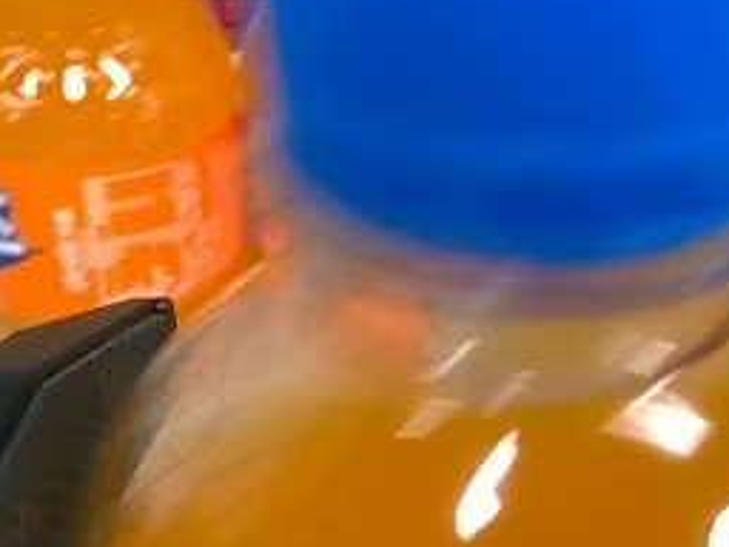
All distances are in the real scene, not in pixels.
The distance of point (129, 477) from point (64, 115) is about 14.9 cm.
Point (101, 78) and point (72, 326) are 13.3 cm apart.
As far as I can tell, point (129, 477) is 7.8 cm from the camera.
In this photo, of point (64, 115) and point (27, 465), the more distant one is point (64, 115).
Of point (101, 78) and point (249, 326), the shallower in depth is point (249, 326).
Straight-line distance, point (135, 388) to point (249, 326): 1.8 cm.
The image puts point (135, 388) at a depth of 8.8 cm.
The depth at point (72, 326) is 9.0 cm.
